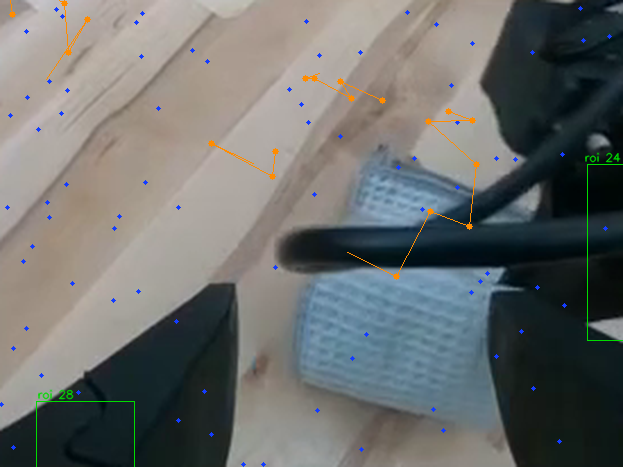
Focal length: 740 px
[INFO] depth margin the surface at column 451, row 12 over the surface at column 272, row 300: 82 mm
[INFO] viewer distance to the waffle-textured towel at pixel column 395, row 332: 343 mm
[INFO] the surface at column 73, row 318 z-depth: 367 mm
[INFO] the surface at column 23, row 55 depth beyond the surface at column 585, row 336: 315 mm
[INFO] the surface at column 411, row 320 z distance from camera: 340 mm
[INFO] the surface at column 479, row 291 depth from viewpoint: 343 mm
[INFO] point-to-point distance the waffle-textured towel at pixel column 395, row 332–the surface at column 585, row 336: 256 mm
